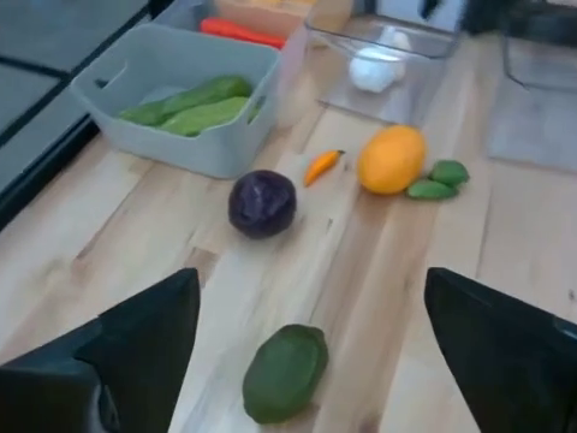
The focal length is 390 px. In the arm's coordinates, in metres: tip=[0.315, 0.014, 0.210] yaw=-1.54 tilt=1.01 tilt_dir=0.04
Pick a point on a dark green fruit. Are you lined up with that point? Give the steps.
Dark green fruit: pixel (287, 367)
Going straight down, the gripper lands at: (299, 430)
Error right in the picture ≈ -0.008 m
Error up in the picture ≈ 0.032 m
Picture right, in the arm's axes = (cos(yaw), sin(yaw)) = (cos(-1.54), sin(-1.54)) = (0.031, -1.000)
Picture up, in the arm's axes = (-sin(yaw), cos(yaw)) = (1.000, 0.031)
Move = error right * picture right + error up * picture up = -0.008 * (0.031, -1.000) + 0.032 * (1.000, 0.031) = (0.032, 0.009) m
Target = tip + move = (0.315, 0.014) + (0.032, 0.009) = (0.347, 0.023) m
Length of the move = sqrt(0.032^2 + 0.009^2) = 0.033 m
Lined up (within 0.02 m)? 0.033 >= 0.02, so no
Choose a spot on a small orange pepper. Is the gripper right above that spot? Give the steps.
Small orange pepper: pixel (325, 161)
Going straight down, the gripper lands at: (299, 430)
Error right in the picture ≈ 0.036 m
Error up in the picture ≈ 0.252 m
Picture right, in the arm's axes = (cos(yaw), sin(yaw)) = (cos(-1.54), sin(-1.54)) = (0.031, -1.000)
Picture up, in the arm's axes = (-sin(yaw), cos(yaw)) = (1.000, 0.031)
Move = error right * picture right + error up * picture up = 0.036 * (0.031, -1.000) + 0.252 * (1.000, 0.031) = (0.253, -0.028) m
Target = tip + move = (0.315, 0.014) + (0.253, -0.028) = (0.568, -0.014) m
Length of the move = sqrt(0.253^2 + (-0.028)^2) = 0.255 m
Lined up (within 0.02 m)? 0.255 >= 0.02, so no
